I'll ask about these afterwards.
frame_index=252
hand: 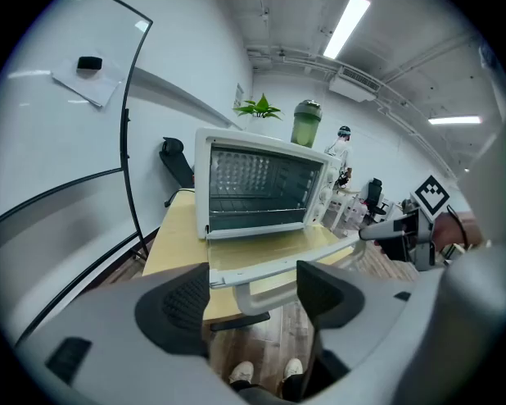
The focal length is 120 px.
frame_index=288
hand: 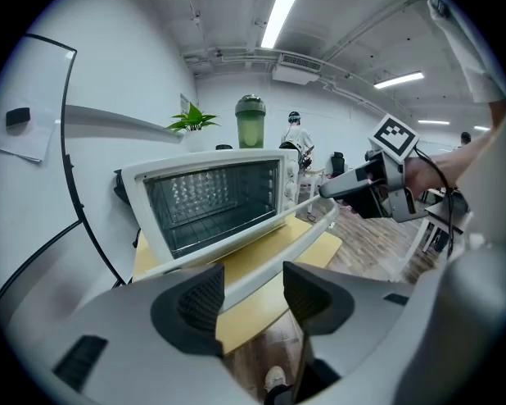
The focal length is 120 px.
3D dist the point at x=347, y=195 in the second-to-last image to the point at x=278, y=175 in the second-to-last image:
72 in
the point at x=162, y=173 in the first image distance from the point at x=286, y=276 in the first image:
55 in
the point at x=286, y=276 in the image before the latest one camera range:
10 in
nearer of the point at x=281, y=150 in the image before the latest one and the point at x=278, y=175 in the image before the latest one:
the point at x=281, y=150 in the image before the latest one
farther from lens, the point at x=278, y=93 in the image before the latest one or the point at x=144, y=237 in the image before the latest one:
the point at x=278, y=93 in the image before the latest one
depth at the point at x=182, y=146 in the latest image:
83 in
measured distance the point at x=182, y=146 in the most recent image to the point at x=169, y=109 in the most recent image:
33 in
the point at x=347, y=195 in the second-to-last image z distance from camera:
68 in
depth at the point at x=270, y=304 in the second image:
8 in
